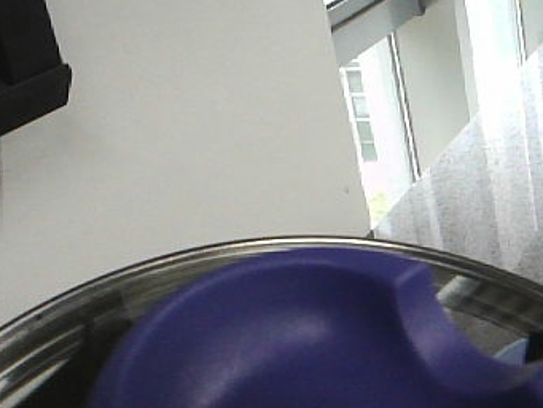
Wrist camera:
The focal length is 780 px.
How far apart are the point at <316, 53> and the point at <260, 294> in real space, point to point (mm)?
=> roughly 686 mm
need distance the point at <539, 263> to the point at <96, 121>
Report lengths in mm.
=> roughly 455 mm
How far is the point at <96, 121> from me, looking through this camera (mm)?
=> roughly 545 mm
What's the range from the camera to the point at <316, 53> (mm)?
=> roughly 771 mm
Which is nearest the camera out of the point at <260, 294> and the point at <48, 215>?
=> the point at <260, 294>
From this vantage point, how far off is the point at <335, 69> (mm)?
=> roughly 804 mm
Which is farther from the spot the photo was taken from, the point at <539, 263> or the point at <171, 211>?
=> the point at <539, 263>
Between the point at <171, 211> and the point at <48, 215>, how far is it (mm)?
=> roughly 117 mm
